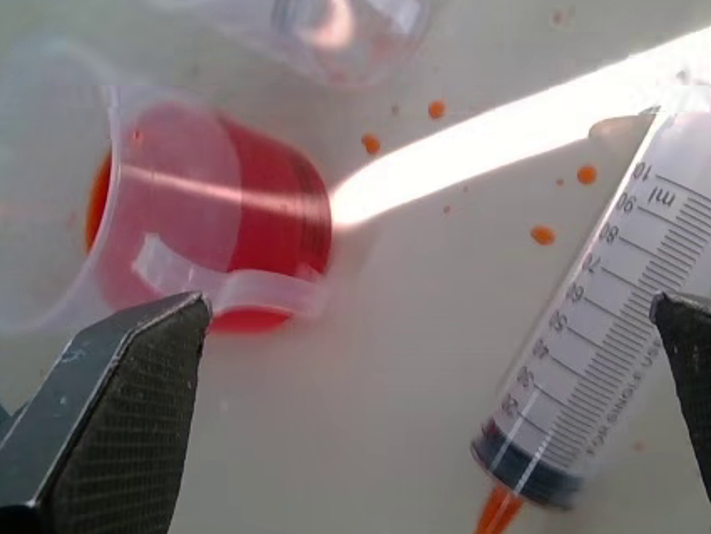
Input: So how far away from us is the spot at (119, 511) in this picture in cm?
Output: 6.8 cm
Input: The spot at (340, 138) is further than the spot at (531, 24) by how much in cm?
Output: 4.1 cm
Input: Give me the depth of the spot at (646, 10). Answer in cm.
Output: 21.9 cm
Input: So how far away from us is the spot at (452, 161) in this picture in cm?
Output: 25.2 cm
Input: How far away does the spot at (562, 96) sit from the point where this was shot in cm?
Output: 23.1 cm
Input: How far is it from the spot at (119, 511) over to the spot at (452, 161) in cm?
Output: 20.4 cm
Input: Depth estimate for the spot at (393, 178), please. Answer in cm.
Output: 26.5 cm
